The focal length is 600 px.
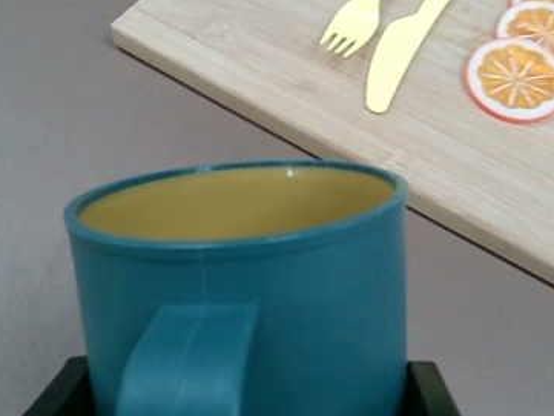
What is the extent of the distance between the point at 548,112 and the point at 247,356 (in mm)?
278

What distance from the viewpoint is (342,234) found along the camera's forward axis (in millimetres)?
117

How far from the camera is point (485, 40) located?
0.353 metres

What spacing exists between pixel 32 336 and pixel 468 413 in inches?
7.72

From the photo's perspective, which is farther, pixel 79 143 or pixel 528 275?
pixel 79 143

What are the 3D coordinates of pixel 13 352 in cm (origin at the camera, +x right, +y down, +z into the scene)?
(-11.6, 6.3, 26.7)

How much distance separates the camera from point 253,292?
11.3 cm

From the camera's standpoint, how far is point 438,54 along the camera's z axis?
0.346 m

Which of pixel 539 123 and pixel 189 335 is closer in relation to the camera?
pixel 189 335

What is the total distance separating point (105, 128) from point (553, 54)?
10.30 inches

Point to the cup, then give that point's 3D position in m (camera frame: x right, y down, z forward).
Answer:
[240, 309], at (-0.007, 0.019, 0.113)

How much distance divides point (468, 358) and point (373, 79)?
0.156 metres

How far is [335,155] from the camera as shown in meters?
0.314

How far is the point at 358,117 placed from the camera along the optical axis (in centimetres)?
32.1

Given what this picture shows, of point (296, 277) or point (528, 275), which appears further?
point (528, 275)

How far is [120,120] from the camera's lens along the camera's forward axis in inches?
13.06

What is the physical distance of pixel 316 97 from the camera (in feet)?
1.071

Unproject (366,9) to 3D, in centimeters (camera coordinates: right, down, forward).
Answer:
(5.4, -12.0, 35.2)
